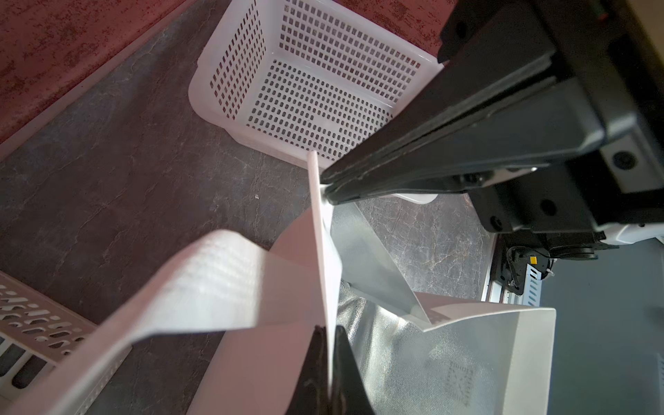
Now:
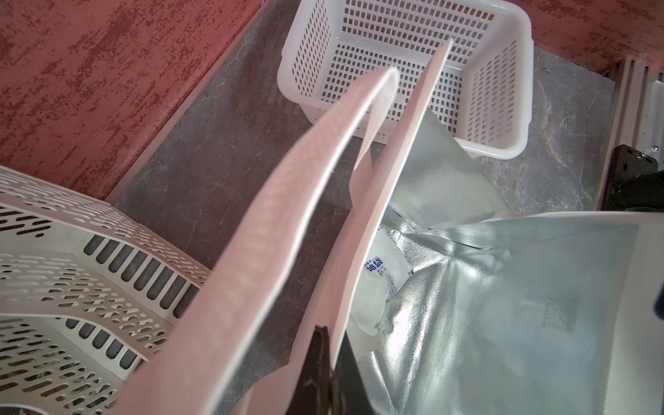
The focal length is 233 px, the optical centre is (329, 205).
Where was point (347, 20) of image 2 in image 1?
[284, 37]
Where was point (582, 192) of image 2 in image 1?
[482, 229]
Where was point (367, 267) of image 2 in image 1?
hidden
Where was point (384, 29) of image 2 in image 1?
[322, 55]
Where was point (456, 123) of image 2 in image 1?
hidden
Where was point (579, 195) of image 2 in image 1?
[480, 233]
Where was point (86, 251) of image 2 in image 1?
out of view
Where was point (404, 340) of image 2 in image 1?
hidden
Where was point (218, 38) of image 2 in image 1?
[125, 23]
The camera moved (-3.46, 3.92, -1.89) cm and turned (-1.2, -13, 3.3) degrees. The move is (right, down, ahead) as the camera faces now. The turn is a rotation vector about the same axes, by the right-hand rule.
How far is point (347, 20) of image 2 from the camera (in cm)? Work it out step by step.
In image 1: (284, 37)
Lens distortion: small, but non-square pixels can throw off triangulation
Estimated depth ≈ 44.2 cm
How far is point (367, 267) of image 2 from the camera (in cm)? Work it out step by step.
In image 1: hidden, so can't triangulate
Estimated depth ≈ 32.7 cm
